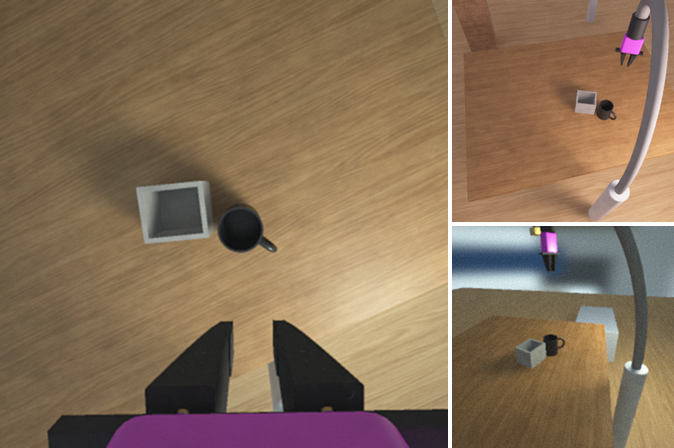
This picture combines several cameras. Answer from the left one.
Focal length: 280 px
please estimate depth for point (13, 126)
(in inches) Point (13, 126) is at a depth of 19.8 inches.
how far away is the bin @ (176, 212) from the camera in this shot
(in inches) Measured from the camera, the bin @ (176, 212) is 19.5 inches away.
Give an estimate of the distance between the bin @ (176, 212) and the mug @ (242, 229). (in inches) The bin @ (176, 212) and the mug @ (242, 229) are 4.8 inches apart.
